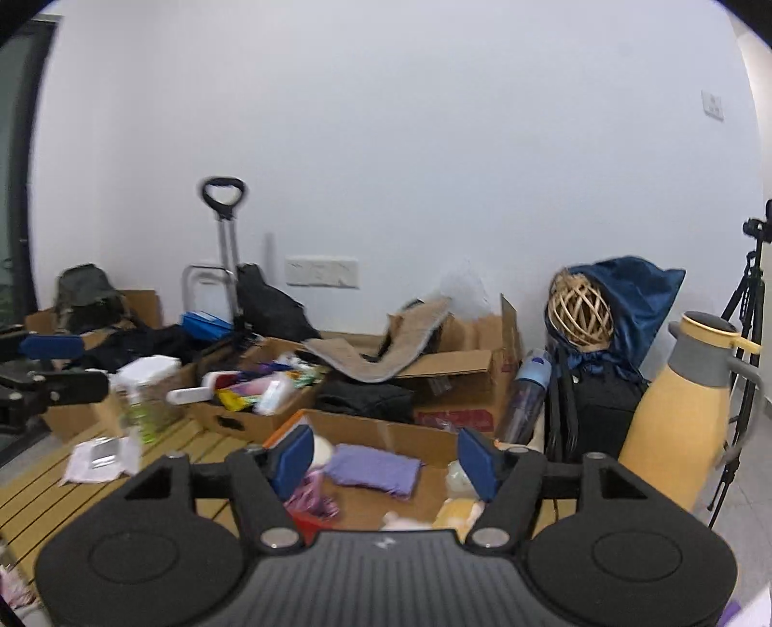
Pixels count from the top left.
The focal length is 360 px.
**Question:** what length is the purple knit cloth at pixel [355, 464]
Give it in millimeters. Leave out the unit.
**Answer:** 131

**Question:** Give the depth of the purple knit cloth at pixel [355, 464] relative to the camera. Give it in millimeters. Leave out the unit.
**Answer:** 512

**Question:** How far would I have to move to get from the purple knit cloth at pixel [355, 464] to the box at pixel [245, 425] in a straight line (millimeters)? Leave out the unit.
**Answer:** 229

